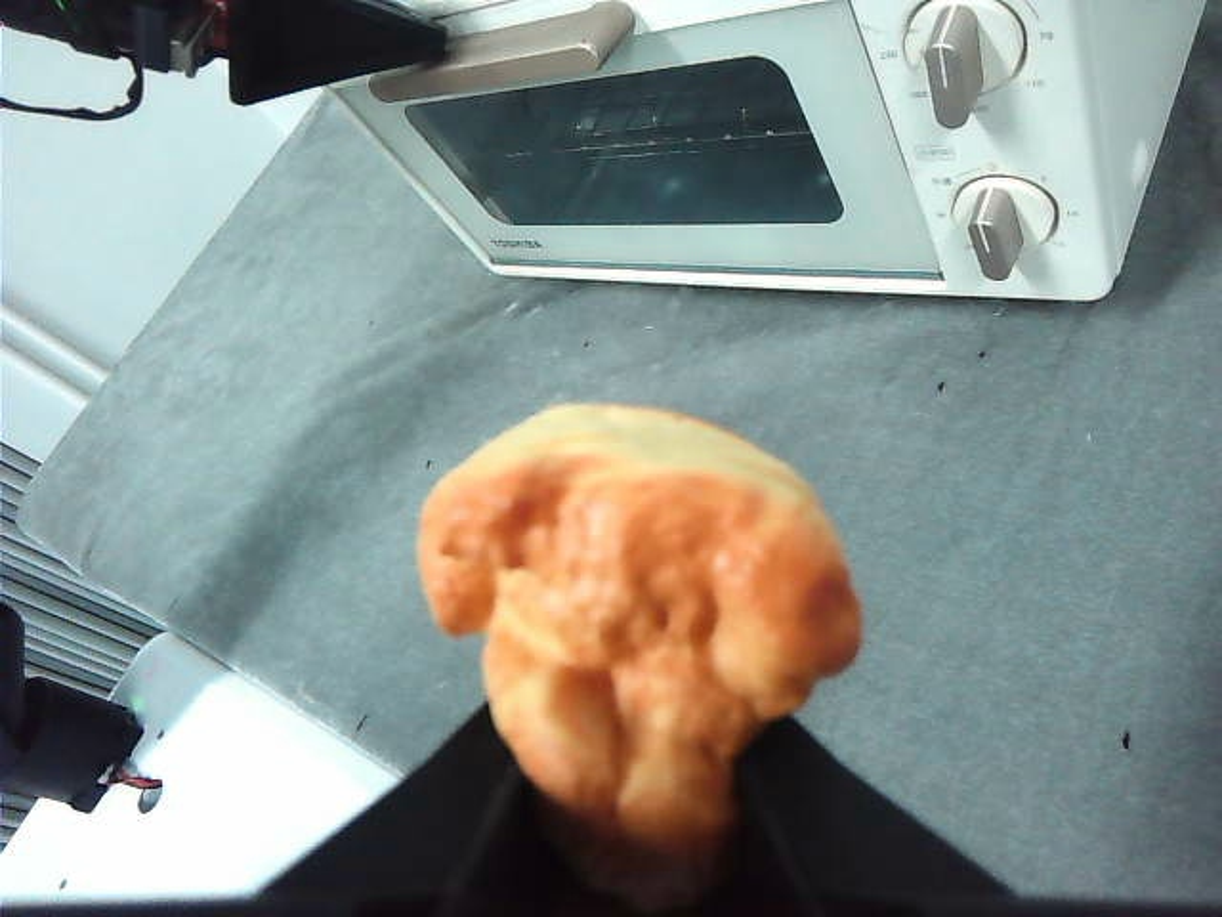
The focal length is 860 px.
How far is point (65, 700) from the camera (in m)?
0.506
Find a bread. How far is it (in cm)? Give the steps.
Location: (640, 612)
Opposite edges: (495, 722), (837, 535)
Size in the image = sqrt((837 - 495)**2 + (722 - 535)**2) = 390 px
Actual size ~ 3.9 cm
Depth = focal length * actual size / size in the image = 860 * 3.9 / 390 = 8.6 cm
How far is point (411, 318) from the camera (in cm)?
62.5
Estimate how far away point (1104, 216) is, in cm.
30.6
